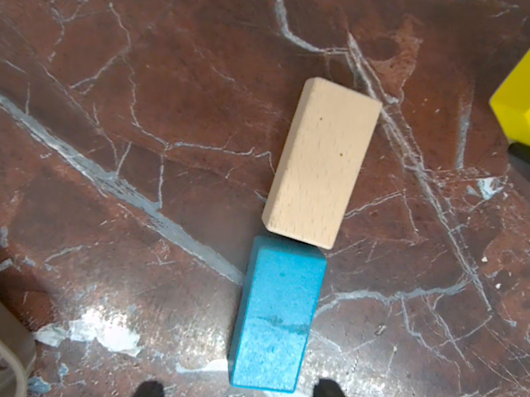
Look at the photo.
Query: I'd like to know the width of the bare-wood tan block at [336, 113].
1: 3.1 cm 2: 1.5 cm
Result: 1
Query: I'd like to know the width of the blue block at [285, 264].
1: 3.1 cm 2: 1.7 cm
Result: 1
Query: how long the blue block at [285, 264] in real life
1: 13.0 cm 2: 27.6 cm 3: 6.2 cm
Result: 3
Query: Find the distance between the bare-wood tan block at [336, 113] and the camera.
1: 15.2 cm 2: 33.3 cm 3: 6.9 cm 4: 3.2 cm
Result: 1
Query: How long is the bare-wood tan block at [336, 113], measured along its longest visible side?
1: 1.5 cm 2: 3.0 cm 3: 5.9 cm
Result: 3
